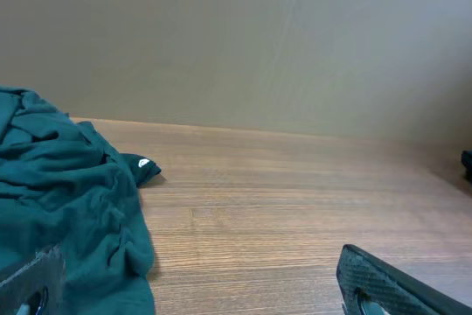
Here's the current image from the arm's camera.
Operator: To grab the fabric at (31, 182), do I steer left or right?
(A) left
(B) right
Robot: (A)
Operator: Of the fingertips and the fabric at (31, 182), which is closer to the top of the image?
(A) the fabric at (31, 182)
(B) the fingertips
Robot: (A)
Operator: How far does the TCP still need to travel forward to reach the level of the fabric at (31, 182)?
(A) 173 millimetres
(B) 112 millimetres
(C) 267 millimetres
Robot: (A)
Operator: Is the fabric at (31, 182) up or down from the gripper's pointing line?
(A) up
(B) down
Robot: (B)
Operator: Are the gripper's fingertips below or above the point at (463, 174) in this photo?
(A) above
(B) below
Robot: (B)
